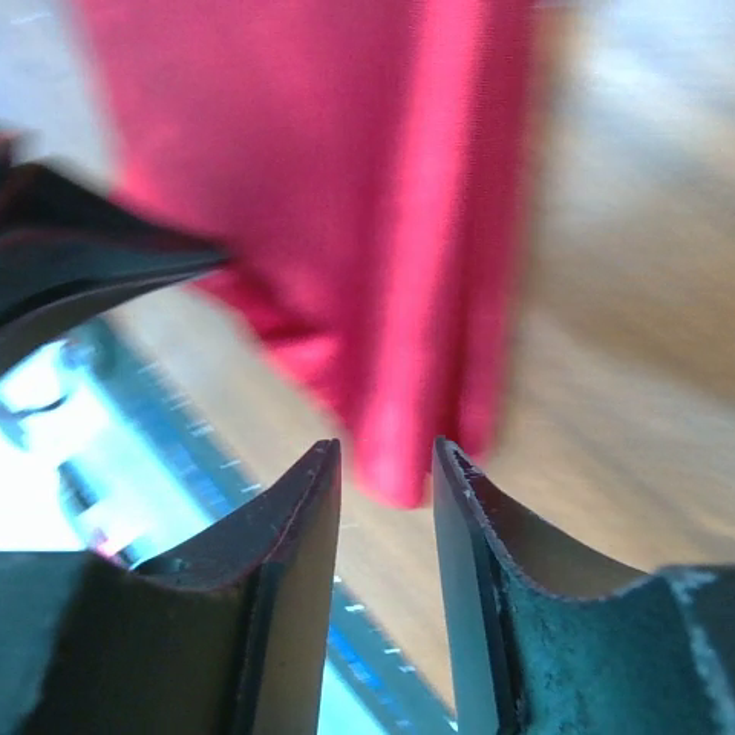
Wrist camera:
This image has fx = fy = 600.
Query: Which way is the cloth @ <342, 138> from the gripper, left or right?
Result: From what I can see, left.
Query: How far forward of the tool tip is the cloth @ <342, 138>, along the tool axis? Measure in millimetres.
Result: Approximately 100 millimetres.
